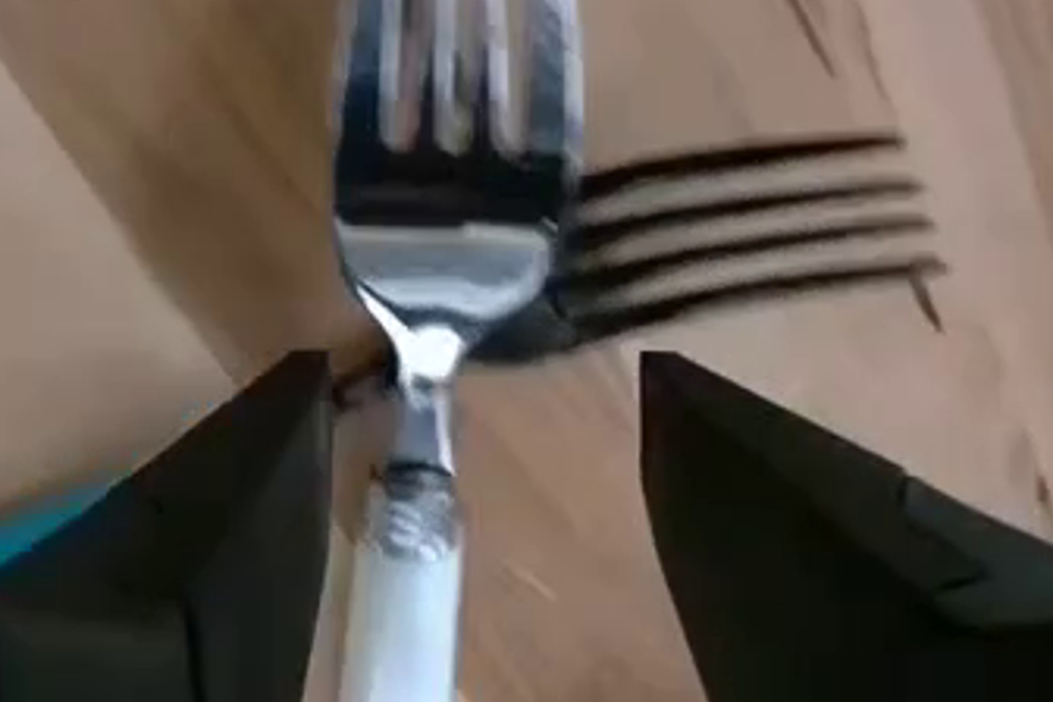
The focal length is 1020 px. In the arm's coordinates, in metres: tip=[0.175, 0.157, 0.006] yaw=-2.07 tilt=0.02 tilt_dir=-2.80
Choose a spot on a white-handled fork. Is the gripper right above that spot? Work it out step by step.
White-handled fork: pixel (437, 214)
Spot straight below the gripper: (492, 356)
Gap right in the image: about -0.006 m
Gap up in the image: about 0.018 m
Image right, in the arm's axes = (cos(yaw), sin(yaw)) = (cos(-2.07), sin(-2.07)) = (-0.479, -0.878)
Image up, in the arm's axes = (-sin(yaw), cos(yaw)) = (0.878, -0.479)
Move = gap right * image right + gap up * image up = -0.006 * (-0.479, -0.878) + 0.018 * (0.878, -0.479) = (0.019, -0.003) m
Target = tip + move = (0.175, 0.157) + (0.019, -0.003) = (0.194, 0.154) m
Distance to move = sqrt(0.019^2 + (-0.003)^2) = 0.019 m
Lined up (within 0.02 m)? 0.019 < 0.02, so yes
